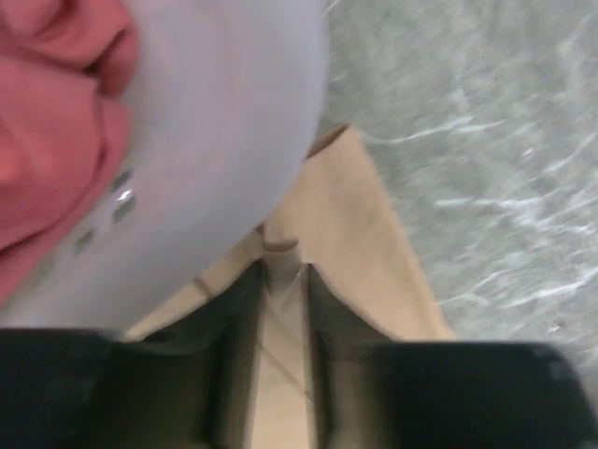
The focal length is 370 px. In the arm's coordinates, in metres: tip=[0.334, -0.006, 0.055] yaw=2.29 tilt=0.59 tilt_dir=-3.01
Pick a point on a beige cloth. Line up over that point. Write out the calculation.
Beige cloth: at (334, 222)
Spot straight below the gripper: (259, 233)
Offset right in the picture ≈ 0.040 m
Offset up in the picture ≈ 0.002 m
Picture right, in the arm's axes = (cos(yaw), sin(yaw)) = (cos(2.29), sin(2.29)) = (-0.659, 0.752)
Picture up, in the arm's axes = (-sin(yaw), cos(yaw)) = (-0.752, -0.659)
Move = offset right · picture right + offset up · picture up = 0.040 · (-0.659, 0.752) + 0.002 · (-0.752, -0.659) = (-0.028, 0.029) m
Goal = tip + move = (0.334, -0.006) + (-0.028, 0.029) = (0.306, 0.023) m
Length of the move = √((-0.028)² + 0.029²) = 0.040 m
Lined up before moving (within 0.02 m)? 0.040 ≥ 0.02, so no
